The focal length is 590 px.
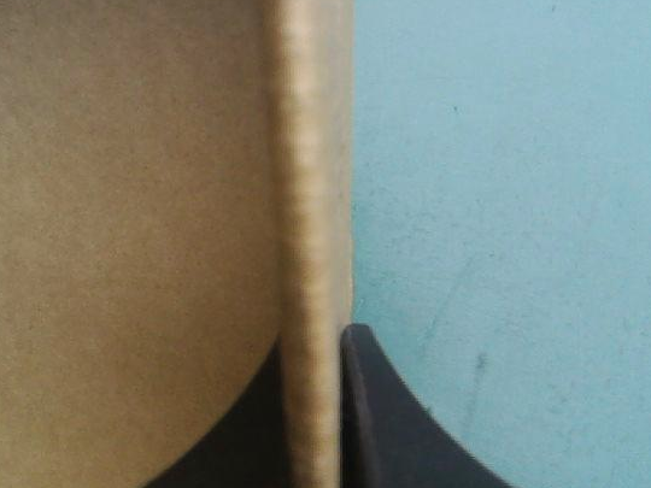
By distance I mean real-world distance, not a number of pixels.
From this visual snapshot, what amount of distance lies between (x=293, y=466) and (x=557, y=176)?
0.311 m

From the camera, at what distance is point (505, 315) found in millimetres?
337

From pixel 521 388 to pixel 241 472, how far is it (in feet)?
0.953

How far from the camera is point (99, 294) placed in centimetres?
16.5

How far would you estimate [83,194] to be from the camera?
0.521 feet

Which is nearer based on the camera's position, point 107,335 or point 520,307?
point 107,335

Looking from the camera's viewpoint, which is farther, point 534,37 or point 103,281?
point 534,37

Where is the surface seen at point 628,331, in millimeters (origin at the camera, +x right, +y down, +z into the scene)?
(167, 48, 335)

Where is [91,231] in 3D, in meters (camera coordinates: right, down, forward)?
(-0.063, -0.003, 0.161)

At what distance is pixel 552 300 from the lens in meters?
0.338

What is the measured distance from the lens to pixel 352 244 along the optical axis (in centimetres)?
34.3

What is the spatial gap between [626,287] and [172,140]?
28.3 centimetres

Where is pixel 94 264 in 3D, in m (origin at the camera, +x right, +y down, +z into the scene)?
(-0.063, 0.006, 0.163)

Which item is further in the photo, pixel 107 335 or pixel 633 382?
pixel 633 382

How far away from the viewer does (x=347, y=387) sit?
0.316ft

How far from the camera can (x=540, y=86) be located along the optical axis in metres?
0.354

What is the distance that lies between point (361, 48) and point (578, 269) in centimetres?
18.0

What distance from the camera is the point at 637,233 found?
13.47 inches

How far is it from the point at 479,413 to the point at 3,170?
0.872ft

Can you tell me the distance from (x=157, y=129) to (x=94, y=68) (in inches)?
0.86

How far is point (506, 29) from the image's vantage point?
35.9 cm
